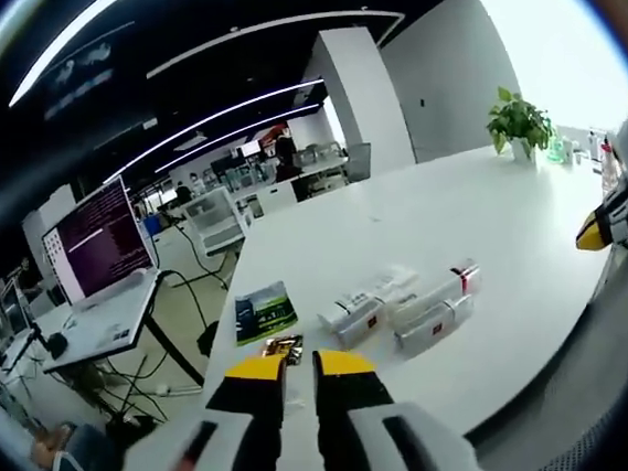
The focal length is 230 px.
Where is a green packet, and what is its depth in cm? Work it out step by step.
Pixel: (264, 311)
Edge pixels: (235, 323), (291, 301)
Apparent size = √((291 − 235)² + (323 − 301)²) = 60 px
Physical size ≈ 11.9 cm
Distance = focal length × physical size ÷ apparent size = 230 × 11.9 ÷ 60 = 45.6 cm
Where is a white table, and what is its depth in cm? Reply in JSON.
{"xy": [492, 212], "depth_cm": 44.7}
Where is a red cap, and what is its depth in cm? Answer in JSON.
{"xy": [465, 276], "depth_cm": 27.6}
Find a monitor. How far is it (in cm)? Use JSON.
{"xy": [100, 245], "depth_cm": 41.0}
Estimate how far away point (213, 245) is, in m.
2.042
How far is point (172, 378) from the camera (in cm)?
131.7
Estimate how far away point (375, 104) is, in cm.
256.0
